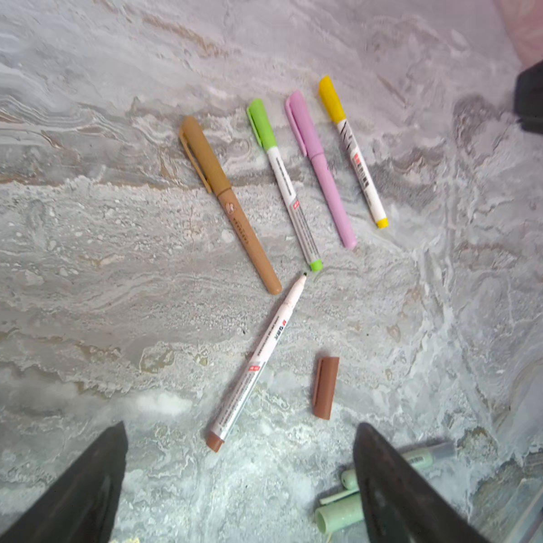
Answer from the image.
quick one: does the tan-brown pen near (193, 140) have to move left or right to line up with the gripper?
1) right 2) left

1)

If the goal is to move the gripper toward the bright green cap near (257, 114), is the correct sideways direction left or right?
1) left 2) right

2)

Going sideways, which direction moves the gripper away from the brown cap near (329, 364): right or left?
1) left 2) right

1)

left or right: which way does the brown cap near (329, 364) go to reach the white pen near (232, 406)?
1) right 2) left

2)

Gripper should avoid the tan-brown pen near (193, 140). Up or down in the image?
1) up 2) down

2)

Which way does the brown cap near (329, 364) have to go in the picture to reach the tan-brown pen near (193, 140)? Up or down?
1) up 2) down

1)

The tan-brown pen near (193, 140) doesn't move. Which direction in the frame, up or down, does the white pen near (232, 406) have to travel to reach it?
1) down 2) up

2)

